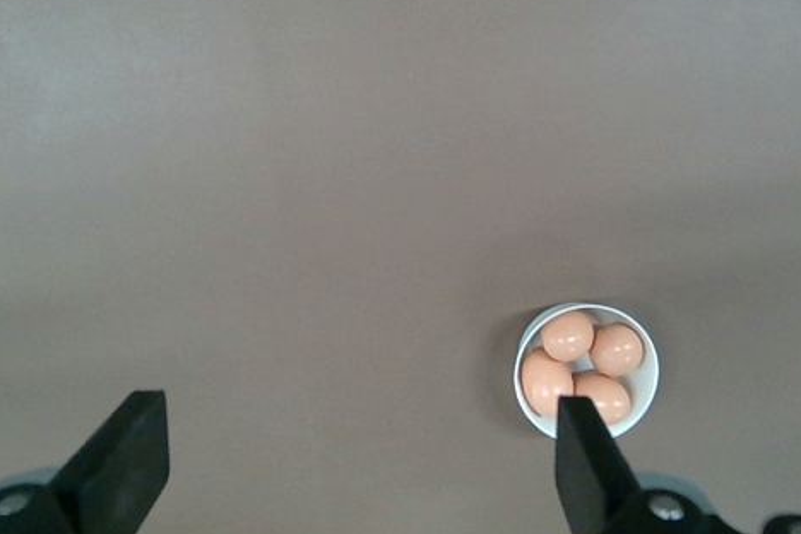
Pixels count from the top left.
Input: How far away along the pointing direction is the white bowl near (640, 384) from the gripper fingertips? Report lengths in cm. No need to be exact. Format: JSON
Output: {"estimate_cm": 36}
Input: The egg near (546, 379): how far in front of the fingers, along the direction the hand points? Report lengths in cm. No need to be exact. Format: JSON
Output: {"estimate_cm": 35}
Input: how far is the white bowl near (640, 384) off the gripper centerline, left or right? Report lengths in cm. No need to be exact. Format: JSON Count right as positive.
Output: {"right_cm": 20}
